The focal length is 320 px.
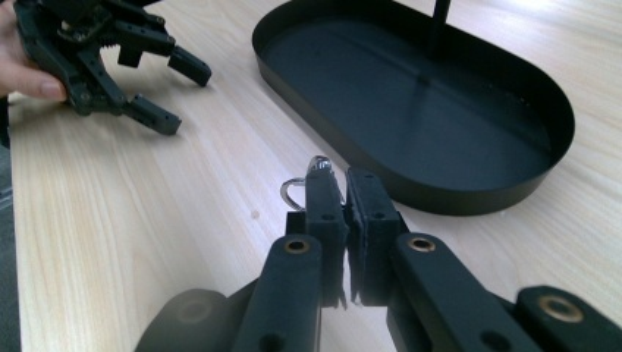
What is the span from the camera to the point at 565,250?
182 mm

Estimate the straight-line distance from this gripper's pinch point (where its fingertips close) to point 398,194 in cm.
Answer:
10.5

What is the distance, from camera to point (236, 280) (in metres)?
0.19

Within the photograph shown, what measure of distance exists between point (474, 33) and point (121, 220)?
37.2 centimetres

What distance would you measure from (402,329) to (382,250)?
0.02 metres

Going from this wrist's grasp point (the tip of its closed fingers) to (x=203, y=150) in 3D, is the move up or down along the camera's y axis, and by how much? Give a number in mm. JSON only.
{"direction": "up", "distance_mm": 27}

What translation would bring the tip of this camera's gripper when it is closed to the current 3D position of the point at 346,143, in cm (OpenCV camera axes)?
(1.6, -2.9, 10.7)

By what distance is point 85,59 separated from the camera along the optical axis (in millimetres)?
239

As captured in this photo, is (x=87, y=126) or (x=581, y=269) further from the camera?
(x=87, y=126)

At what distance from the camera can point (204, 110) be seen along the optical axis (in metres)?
0.29

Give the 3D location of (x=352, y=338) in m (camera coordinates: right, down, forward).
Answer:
(0.022, 0.085, 0.167)

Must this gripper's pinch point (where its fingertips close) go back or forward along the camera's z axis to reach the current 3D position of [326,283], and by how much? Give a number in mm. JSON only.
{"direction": "back", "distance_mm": 34}

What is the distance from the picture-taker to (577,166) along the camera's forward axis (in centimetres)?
21.7

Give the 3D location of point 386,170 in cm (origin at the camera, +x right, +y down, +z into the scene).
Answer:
(4.7, -0.3, 19.7)

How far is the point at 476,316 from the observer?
0.164ft

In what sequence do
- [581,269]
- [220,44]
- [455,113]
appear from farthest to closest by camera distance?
1. [220,44]
2. [455,113]
3. [581,269]

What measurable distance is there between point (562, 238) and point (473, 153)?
7.5 cm

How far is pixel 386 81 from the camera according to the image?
0.29 m

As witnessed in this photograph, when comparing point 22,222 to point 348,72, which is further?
point 348,72

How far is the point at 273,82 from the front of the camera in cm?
28.9

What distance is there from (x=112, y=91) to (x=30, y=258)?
0.426 ft

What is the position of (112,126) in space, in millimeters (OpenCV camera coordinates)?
(-184, -45, 294)

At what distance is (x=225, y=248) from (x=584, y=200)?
23.1cm

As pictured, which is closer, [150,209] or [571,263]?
[571,263]

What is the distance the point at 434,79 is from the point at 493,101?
52mm

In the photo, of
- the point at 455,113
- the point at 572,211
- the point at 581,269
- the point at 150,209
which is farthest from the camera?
the point at 455,113

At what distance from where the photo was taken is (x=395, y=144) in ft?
0.80
